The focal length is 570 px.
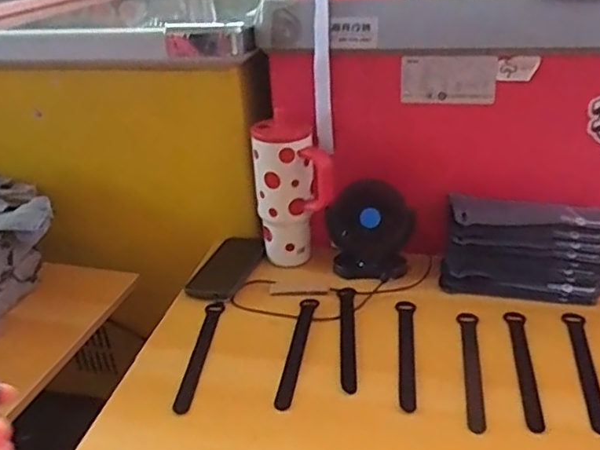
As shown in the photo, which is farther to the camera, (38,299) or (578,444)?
(38,299)

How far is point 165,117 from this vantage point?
1.19m

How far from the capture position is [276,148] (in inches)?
32.11

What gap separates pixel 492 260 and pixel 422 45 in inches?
12.23

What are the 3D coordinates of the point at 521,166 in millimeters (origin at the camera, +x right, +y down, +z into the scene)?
(320, -84, 814)

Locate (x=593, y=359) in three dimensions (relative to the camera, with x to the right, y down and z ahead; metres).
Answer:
(0.352, 0.161, 0.678)

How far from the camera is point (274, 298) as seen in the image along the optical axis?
0.81 metres

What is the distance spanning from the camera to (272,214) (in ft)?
2.76

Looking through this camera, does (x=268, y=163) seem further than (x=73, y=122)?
No

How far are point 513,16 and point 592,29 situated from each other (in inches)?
4.02

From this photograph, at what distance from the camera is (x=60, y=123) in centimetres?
105.4

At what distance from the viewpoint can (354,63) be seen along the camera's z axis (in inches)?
31.50

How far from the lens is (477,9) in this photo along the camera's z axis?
74.7cm

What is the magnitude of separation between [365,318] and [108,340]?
809 millimetres

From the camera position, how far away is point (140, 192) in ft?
4.10

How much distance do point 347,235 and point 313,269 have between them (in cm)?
8.0

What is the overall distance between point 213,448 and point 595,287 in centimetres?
53.9

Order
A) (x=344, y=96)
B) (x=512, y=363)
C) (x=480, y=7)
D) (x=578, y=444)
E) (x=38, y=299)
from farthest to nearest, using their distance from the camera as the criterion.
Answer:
(x=38, y=299) > (x=344, y=96) > (x=480, y=7) > (x=512, y=363) > (x=578, y=444)

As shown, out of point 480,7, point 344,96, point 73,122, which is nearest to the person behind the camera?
point 480,7

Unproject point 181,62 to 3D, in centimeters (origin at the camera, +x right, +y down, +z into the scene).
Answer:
(-17.8, -24.5, 85.2)

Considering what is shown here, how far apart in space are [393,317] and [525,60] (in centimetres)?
37.8

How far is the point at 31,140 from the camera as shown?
1043 millimetres

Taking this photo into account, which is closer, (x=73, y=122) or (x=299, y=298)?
(x=299, y=298)
